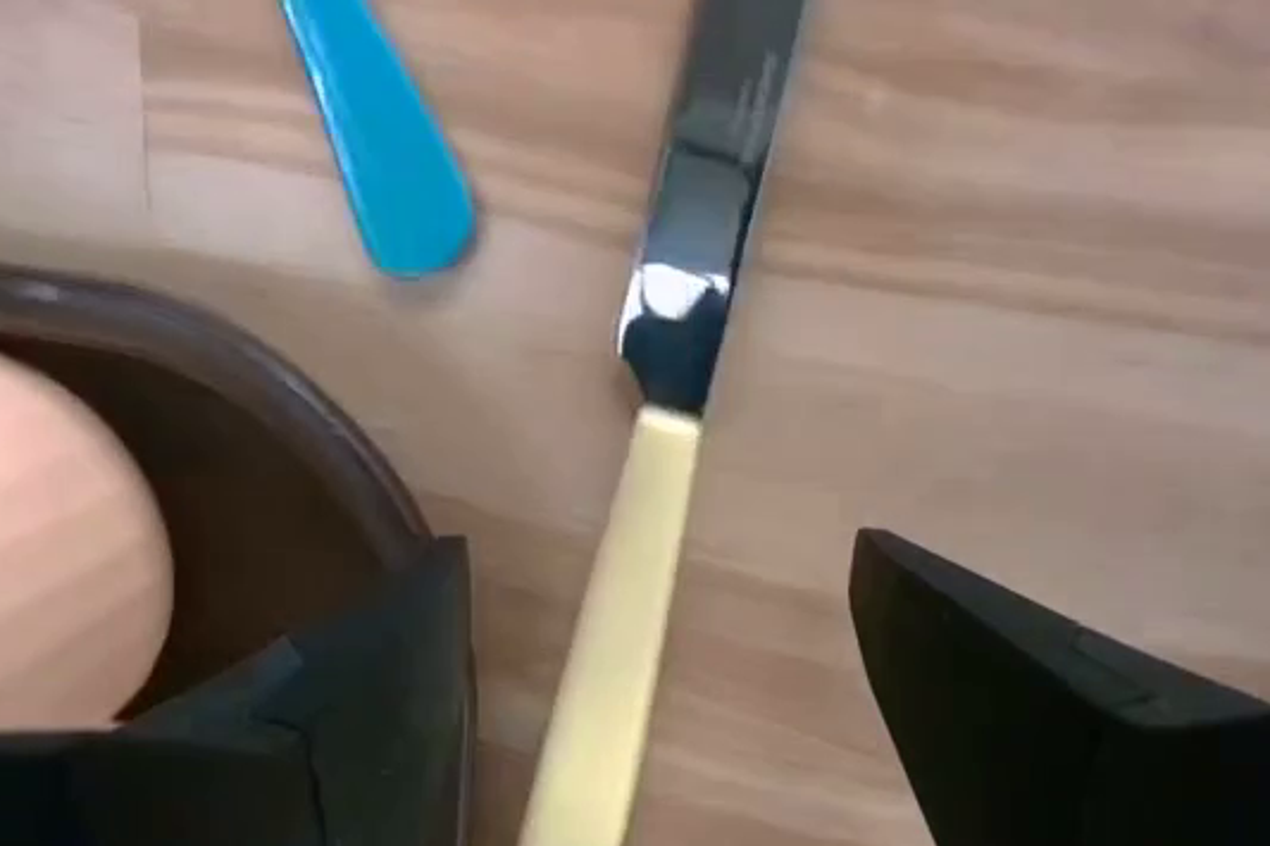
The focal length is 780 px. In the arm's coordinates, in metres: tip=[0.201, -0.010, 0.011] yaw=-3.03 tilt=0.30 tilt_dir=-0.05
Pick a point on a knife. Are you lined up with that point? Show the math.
Knife: pixel (675, 249)
Going straight down, the gripper lands at: (696, 489)
Error right in the picture ≈ -0.003 m
Error up in the picture ≈ 0.041 m
Picture right, in the arm's axes = (cos(yaw), sin(yaw)) = (cos(-3.03), sin(-3.03)) = (-0.994, -0.111)
Picture up, in the arm's axes = (-sin(yaw), cos(yaw)) = (0.111, -0.994)
Move = error right * picture right + error up * picture up = -0.003 * (-0.994, -0.111) + 0.041 * (0.111, -0.994) = (0.008, -0.040) m
New position = tip + move = (0.201, -0.010) + (0.008, -0.040) = (0.209, -0.050) m
Distance to move = sqrt(0.008^2 + (-0.040)^2) = 0.041 m
Lined up (within 0.02 m)? 0.041 >= 0.02, so no
